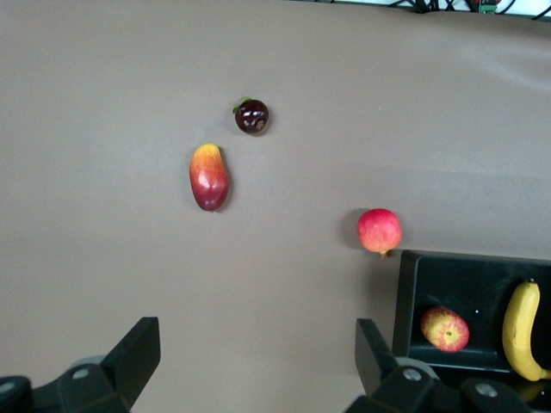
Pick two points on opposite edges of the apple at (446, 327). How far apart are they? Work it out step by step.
Actual size ~ 6.7 cm
Edges: (431, 343), (458, 315)
Size in pixels = sqrt((458 - 431)**2 + (343 - 315)**2) = 39 px
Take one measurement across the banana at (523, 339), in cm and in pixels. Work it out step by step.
Actual size ~ 17.0 cm
Edges: (516, 287), (529, 379)
Size in pixels = sqrt((529 - 516)**2 + (379 - 287)**2) = 93 px
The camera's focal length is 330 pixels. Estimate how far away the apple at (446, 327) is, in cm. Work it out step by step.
Depth = focal length * actual size / size in pixels = 330 * 6.7 / 39 = 56.7 cm
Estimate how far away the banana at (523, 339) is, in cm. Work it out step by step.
Depth = focal length * actual size / size in pixels = 330 * 17.0 / 93 = 60.3 cm
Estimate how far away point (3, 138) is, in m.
0.66
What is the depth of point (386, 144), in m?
0.62
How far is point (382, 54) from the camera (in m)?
0.61
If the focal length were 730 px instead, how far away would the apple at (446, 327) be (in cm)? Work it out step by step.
Depth = focal length * actual size / size in pixels = 730 * 6.7 / 39 = 125.4 cm
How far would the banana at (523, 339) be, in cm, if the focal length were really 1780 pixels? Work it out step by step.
Depth = focal length * actual size / size in pixels = 1780 * 17.0 / 93 = 325.4 cm
